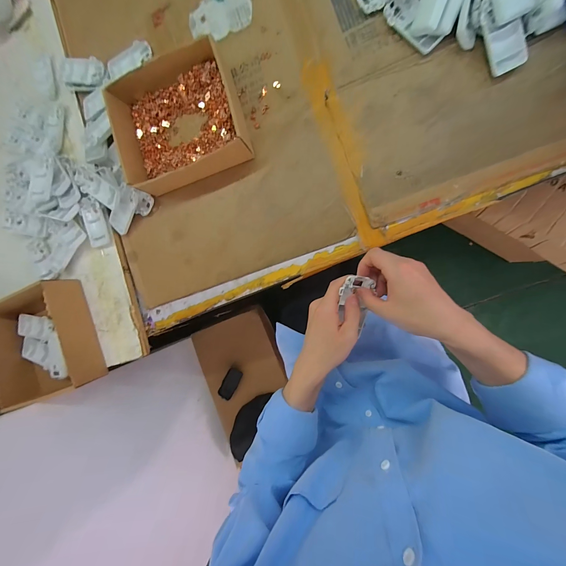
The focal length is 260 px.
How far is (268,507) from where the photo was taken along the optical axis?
0.317m

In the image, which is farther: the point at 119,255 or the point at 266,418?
the point at 119,255

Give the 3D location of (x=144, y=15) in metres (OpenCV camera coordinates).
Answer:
(-0.259, -0.503, 0.481)

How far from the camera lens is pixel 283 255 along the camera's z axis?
0.457 meters

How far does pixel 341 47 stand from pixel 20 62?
64.8cm

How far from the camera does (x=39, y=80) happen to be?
532 millimetres

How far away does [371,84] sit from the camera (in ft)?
1.297

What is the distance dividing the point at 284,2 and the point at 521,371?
2.092ft

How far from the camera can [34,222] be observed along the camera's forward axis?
0.540 meters

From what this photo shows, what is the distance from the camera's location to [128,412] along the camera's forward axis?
673 mm

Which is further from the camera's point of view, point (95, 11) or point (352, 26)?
point (95, 11)

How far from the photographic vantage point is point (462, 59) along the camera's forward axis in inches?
14.38

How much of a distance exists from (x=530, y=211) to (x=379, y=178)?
604 millimetres

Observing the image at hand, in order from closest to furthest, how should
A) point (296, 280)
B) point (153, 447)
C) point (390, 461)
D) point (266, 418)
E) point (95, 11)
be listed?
point (390, 461) → point (266, 418) → point (296, 280) → point (95, 11) → point (153, 447)

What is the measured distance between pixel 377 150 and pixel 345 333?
289mm

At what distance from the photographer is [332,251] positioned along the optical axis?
0.436 metres

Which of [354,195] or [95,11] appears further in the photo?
[95,11]

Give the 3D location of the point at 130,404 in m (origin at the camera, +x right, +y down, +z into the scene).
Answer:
(-0.388, 0.309, 0.681)

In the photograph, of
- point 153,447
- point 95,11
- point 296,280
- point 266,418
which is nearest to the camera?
point 266,418

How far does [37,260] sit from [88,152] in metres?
0.248

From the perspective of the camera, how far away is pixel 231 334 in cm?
92.1

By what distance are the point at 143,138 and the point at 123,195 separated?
110 millimetres

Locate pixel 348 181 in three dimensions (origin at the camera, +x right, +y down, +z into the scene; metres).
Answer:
(0.106, -0.164, 0.416)
